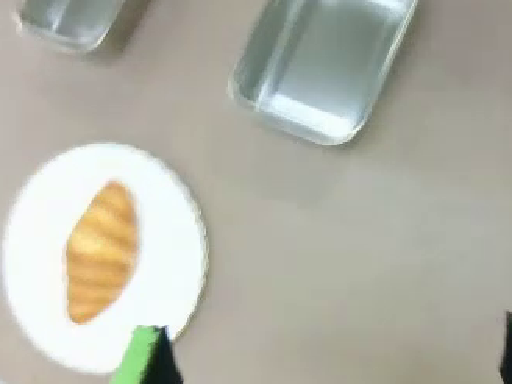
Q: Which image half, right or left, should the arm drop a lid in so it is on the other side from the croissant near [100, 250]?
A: Right
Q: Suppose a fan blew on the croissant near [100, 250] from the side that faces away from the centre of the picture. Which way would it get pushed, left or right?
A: Right
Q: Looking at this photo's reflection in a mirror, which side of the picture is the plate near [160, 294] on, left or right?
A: Right
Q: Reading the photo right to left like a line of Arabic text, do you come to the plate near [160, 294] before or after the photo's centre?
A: After
